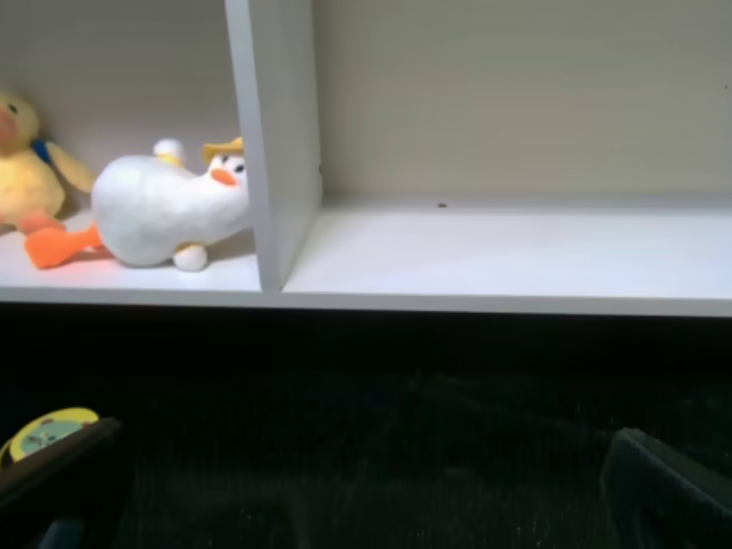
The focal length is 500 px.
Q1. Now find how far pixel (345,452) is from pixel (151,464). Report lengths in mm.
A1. Estimated: 121 millimeters.

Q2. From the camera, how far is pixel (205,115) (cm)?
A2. 44.5 centimeters or so.

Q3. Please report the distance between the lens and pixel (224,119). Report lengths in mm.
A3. I'd estimate 446 millimeters.

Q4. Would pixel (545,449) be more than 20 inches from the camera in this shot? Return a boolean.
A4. False

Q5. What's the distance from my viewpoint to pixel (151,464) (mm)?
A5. Somewhere near 310 millimeters.

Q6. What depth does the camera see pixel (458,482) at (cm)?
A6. Roughly 29.0 centimeters.

